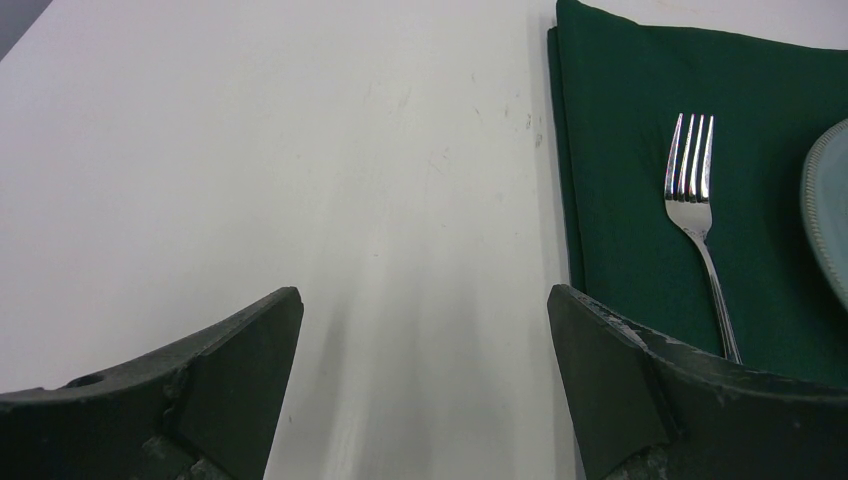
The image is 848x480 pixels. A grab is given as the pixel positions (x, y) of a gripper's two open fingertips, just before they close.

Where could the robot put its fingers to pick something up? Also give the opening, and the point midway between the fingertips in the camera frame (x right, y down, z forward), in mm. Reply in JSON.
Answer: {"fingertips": [[647, 140], [720, 170]], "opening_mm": 44, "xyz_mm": [146, -50, 248]}

